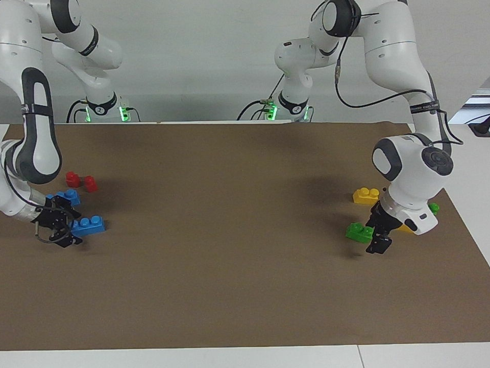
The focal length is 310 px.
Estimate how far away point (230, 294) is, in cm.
86.4
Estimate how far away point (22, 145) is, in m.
0.693
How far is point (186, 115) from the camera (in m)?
2.039
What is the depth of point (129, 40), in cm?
161.1
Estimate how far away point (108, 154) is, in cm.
114.8
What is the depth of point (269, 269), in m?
0.906
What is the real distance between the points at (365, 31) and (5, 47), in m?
0.851
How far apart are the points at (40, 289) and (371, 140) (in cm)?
123.8
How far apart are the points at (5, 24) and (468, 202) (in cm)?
144.8
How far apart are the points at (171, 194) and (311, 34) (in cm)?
69.8
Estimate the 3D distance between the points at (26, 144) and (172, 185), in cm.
48.7
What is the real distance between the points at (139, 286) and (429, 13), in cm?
186.3
